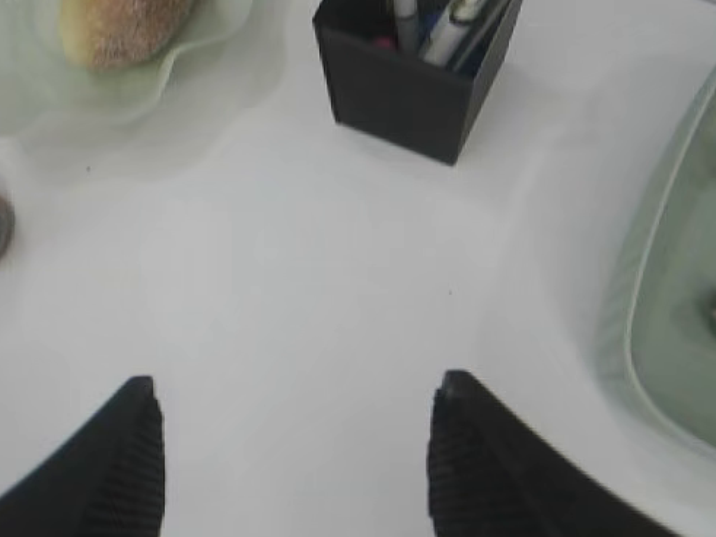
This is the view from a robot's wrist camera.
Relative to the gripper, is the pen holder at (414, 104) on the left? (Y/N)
N
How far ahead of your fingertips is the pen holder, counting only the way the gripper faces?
Around 220 mm forward.
